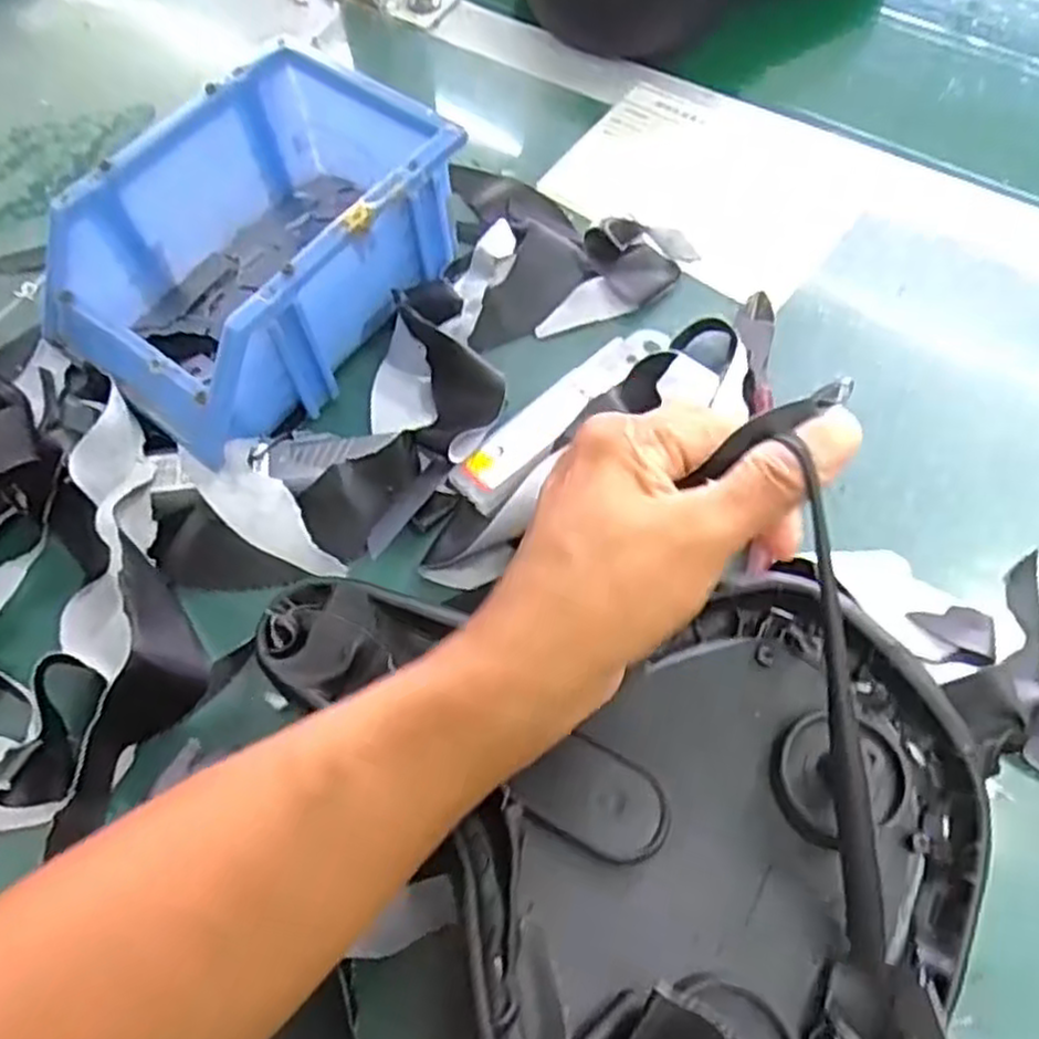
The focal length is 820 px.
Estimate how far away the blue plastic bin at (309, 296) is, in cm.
37.9
